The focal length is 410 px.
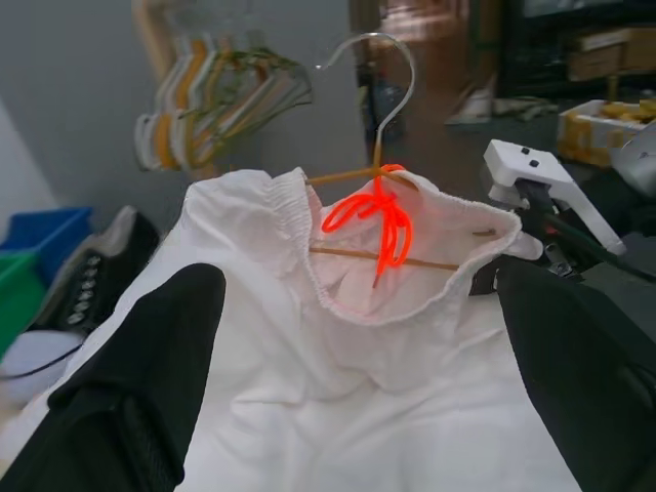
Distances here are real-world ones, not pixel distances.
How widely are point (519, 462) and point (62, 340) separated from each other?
393 mm

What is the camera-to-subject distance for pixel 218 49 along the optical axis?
0.51 m

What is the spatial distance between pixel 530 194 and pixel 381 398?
7.13 inches

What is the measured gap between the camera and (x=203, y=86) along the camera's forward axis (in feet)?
1.54

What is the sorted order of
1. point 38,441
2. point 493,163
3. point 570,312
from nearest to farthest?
point 38,441, point 570,312, point 493,163

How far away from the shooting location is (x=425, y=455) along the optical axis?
0.27 metres

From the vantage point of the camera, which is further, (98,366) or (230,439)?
(230,439)

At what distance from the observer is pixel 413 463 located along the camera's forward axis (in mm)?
265

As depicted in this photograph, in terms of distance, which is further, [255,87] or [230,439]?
[255,87]

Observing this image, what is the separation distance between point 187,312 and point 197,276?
0.01m

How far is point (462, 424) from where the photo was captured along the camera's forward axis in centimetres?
28.1

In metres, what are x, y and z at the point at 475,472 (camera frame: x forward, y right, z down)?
(0.254, 0.095, 0.144)

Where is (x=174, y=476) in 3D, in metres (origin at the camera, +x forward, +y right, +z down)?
(0.069, -0.026, 0.040)

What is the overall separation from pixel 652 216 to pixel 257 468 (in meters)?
0.32

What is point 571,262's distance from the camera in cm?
26.4

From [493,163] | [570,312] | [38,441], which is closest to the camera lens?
[38,441]

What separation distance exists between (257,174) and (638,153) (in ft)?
0.84

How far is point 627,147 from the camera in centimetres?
28.2

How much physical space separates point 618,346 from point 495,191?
0.21m

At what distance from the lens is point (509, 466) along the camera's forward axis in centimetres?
25.3

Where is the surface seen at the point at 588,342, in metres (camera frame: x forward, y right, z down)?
(0.070, 0.046, 0.017)

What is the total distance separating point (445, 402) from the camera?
0.974 feet

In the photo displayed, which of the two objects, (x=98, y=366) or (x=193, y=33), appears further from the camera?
(x=193, y=33)
